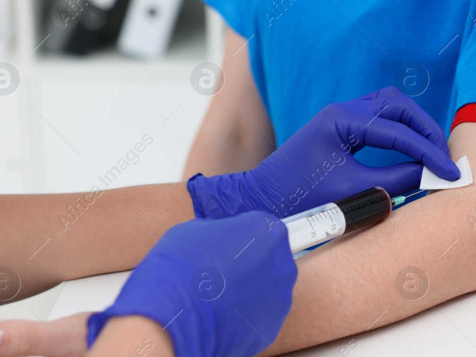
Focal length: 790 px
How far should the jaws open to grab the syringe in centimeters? 2.0
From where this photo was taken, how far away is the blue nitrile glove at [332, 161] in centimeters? 55.6
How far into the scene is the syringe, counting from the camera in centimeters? 49.6
